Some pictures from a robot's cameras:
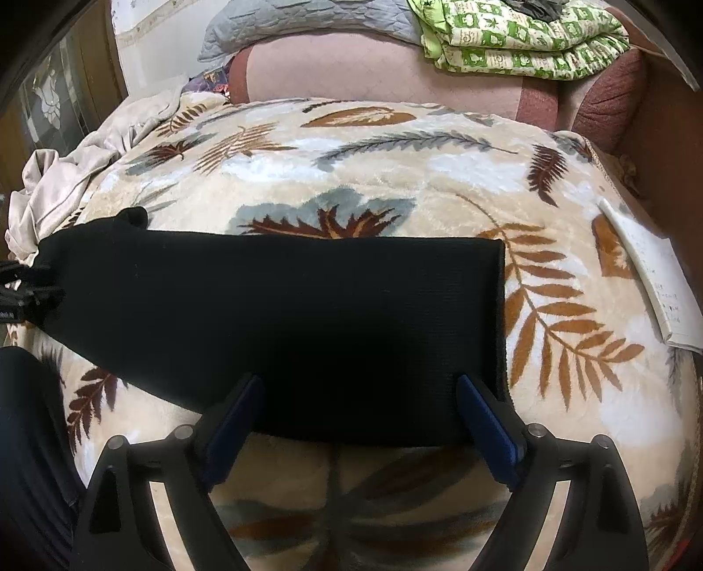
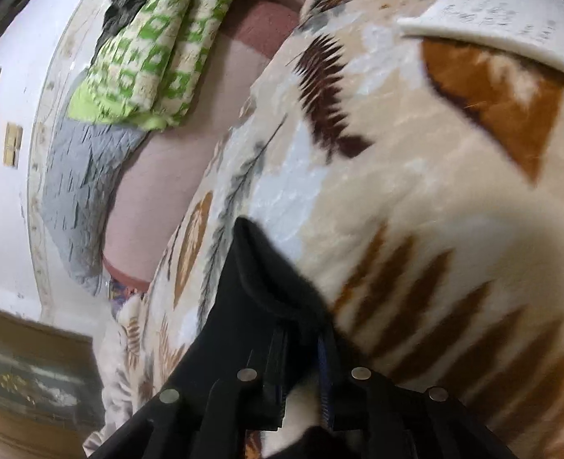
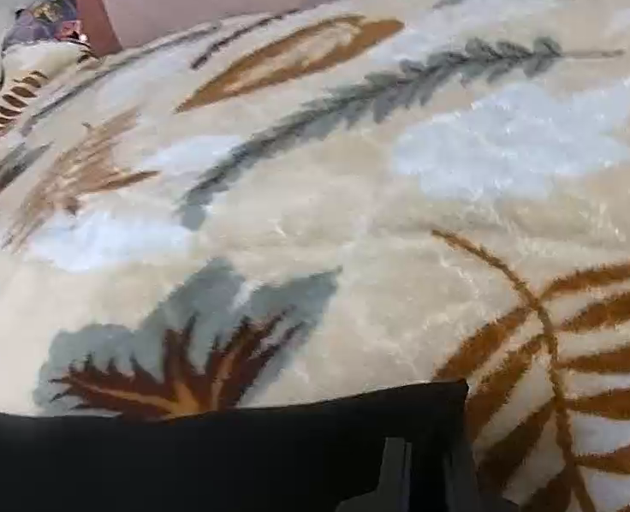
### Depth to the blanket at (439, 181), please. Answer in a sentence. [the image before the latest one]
The blanket at (439, 181) appears at a camera distance of 9.1 cm.

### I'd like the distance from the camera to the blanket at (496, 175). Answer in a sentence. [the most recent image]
The camera depth at the blanket at (496, 175) is 20.1 cm.

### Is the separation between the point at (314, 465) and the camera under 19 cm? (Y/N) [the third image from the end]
Y

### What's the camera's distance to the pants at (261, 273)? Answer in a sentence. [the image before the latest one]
The distance from the camera to the pants at (261, 273) comes out to 15.2 cm.

